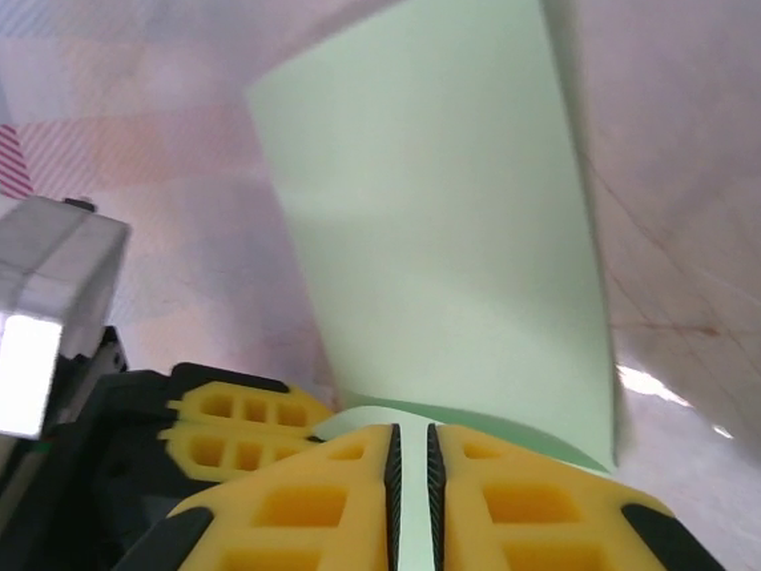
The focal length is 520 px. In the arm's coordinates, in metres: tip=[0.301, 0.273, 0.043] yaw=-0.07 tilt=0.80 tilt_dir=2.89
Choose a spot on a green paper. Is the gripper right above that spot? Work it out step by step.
Green paper: at (415, 135)
Where the gripper would land: (528, 371)
Gap right in the image ≈ -0.034 m
Gap up in the image ≈ 0.050 m
Image right, in the arm's axes = (cos(yaw), sin(yaw)) = (cos(-0.07), sin(-0.07)) = (0.998, -0.070)
Image up, in the arm's axes = (-sin(yaw), cos(yaw)) = (0.070, 0.998)
Move = gap right · image right + gap up · image up = -0.034 · (0.998, -0.070) + 0.050 · (0.070, 0.998) = (-0.030, 0.052) m
Goal = tip + move = (0.301, 0.273) + (-0.030, 0.052) = (0.271, 0.325) m
Distance to move = √((-0.030)² + 0.052²) = 0.060 m
Lined up (within 0.02 m)? 0.060 ≥ 0.02, so no
